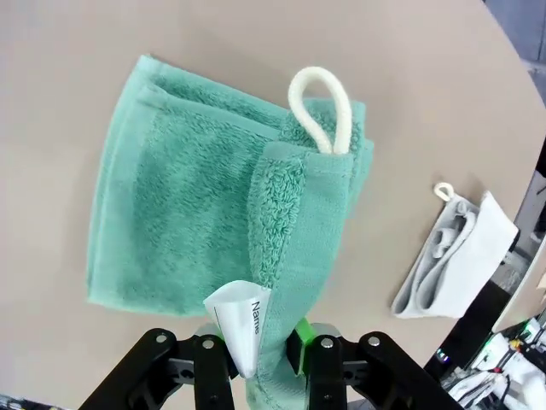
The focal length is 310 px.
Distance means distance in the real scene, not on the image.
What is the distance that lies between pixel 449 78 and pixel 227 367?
30.0cm

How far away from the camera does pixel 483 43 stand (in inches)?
9.65

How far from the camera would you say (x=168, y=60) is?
0.544 feet

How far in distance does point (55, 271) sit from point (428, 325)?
1.632 ft

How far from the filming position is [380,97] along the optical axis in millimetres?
229

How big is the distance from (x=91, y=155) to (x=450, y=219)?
35.6cm

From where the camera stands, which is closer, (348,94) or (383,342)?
(383,342)

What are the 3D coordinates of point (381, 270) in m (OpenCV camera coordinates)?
(0.115, 0.063, 0.319)

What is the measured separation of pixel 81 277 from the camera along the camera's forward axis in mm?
201

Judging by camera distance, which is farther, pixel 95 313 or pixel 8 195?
pixel 95 313

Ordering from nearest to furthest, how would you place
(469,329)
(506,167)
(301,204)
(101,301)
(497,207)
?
(301,204) → (101,301) → (497,207) → (506,167) → (469,329)

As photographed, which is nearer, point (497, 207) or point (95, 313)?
point (95, 313)

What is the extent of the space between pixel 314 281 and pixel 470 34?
0.301 metres

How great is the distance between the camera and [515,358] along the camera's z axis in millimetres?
1027

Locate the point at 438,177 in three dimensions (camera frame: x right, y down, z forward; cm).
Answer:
(17.0, -3.6, 29.2)

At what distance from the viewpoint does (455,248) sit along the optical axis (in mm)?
317

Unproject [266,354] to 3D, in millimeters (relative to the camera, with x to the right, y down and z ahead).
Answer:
(-4, 58, 118)

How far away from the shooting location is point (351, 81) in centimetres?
21.5

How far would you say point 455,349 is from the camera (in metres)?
1.199

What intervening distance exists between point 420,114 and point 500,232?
23.2cm

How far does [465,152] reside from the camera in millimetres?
296

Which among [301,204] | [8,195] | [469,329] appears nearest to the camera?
[301,204]

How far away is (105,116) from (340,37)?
17.0cm
